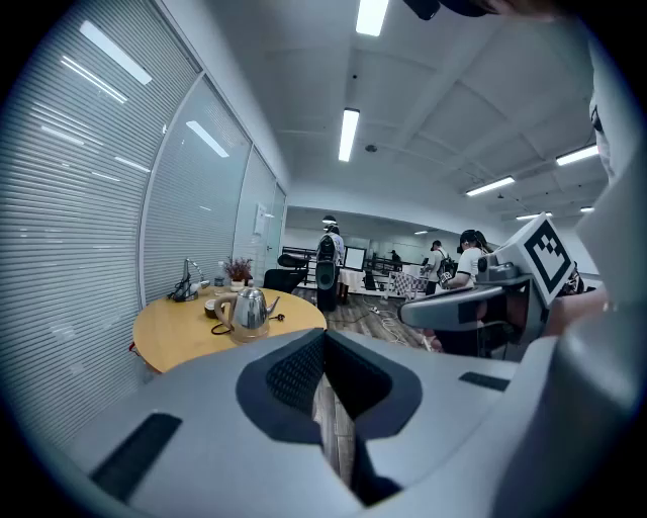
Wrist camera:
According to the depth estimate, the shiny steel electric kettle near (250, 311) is 0.51 meters from the camera.
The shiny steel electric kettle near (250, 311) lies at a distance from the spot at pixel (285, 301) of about 0.51 meters.
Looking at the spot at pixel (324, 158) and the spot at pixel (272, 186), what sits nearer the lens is the spot at pixel (272, 186).
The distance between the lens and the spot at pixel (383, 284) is 4.30 meters.
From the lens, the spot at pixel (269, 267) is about 3.07 meters away.
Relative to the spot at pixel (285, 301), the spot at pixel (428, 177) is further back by 2.63 meters.
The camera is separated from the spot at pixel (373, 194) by 3.70 meters.
